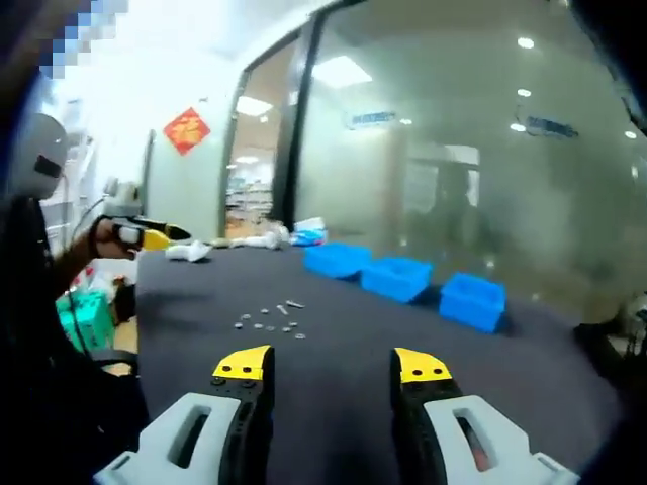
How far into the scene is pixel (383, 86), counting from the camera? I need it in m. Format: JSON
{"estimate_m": 0.629}

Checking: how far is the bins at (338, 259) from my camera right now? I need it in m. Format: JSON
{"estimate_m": 0.491}

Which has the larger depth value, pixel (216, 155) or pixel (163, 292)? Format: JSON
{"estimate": "pixel (216, 155)"}

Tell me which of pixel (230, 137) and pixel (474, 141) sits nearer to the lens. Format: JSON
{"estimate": "pixel (474, 141)"}

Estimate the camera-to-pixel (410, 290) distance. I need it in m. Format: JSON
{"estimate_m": 0.382}

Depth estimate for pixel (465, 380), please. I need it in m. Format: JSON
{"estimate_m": 0.178}

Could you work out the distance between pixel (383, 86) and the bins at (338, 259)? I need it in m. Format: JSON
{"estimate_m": 0.684}

